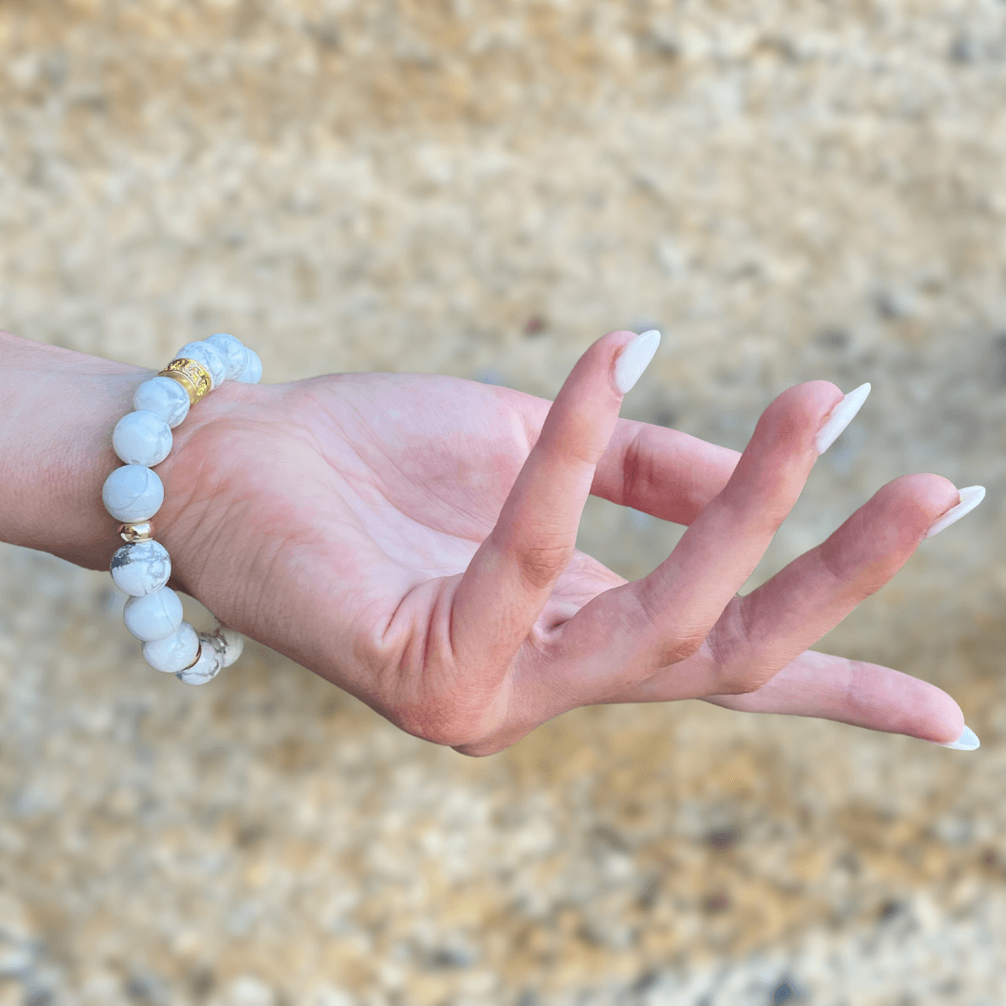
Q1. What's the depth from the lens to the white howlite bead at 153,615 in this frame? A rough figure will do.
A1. about 309 mm

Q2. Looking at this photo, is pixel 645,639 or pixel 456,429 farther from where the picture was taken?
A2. pixel 456,429

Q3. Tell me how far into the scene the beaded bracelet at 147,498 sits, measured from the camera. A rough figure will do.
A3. about 308 mm

